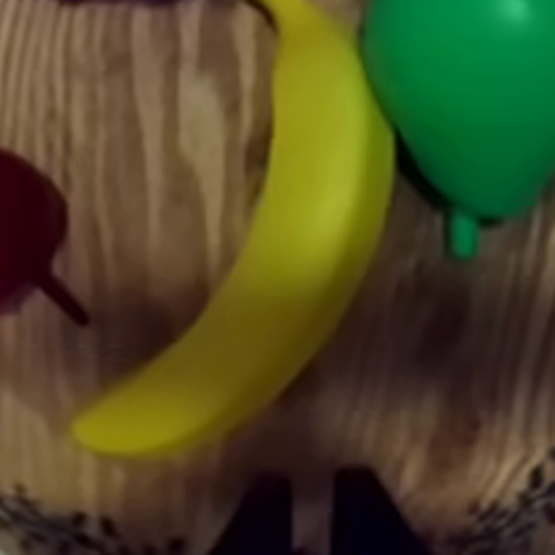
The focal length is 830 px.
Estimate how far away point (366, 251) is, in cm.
22.6
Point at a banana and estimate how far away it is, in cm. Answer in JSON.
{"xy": [245, 349], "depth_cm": 22.5}
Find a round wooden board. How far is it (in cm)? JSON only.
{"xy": [513, 377], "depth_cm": 25.0}
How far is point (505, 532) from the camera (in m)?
0.252
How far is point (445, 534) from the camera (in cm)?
25.6
